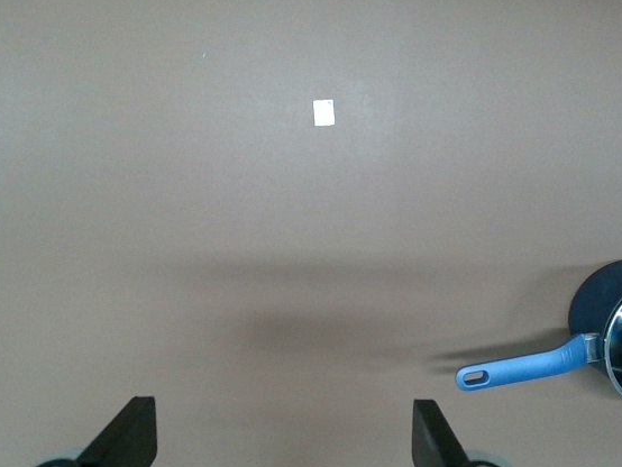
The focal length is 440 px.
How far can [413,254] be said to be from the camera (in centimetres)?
56.2

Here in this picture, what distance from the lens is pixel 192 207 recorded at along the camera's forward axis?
0.561 meters

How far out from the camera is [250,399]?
59.4 centimetres

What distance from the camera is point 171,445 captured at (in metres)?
0.606

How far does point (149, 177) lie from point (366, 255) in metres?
0.295

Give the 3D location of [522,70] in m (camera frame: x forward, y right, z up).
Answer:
(0.529, 0.258, 0.199)

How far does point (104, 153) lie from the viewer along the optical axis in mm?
556

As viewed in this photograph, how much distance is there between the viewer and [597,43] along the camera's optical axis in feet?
1.715

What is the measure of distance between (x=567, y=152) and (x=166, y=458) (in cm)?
67.8

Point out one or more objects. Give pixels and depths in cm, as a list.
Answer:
- small white tag [323, 112]: 54.2 cm
- pot [597, 304]: 51.8 cm

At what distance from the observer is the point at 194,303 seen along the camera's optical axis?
0.578m

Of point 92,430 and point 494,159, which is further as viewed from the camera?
point 92,430

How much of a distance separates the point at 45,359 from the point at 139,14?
474 mm

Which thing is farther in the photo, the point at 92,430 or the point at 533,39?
the point at 92,430

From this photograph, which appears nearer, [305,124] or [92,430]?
[305,124]

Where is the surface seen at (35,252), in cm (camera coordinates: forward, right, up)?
(57.5, -36.7, -2.5)

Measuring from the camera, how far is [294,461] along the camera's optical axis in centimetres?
60.4

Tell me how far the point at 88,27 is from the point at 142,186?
0.665ft
